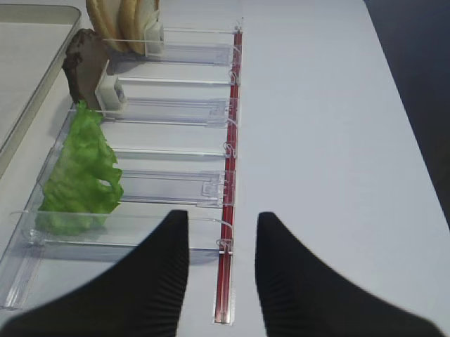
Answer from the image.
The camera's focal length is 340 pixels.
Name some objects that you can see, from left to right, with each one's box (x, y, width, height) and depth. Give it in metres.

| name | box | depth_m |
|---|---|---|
| clear acrylic rack | [0, 0, 243, 325] | 0.377 |
| white tray | [0, 4, 81, 173] | 0.488 |
| green lettuce leaf | [36, 100, 88, 135] | 0.280 |
| bread slice | [86, 0, 43, 52] | 0.393 |
| bread slice | [119, 0, 40, 55] | 0.394 |

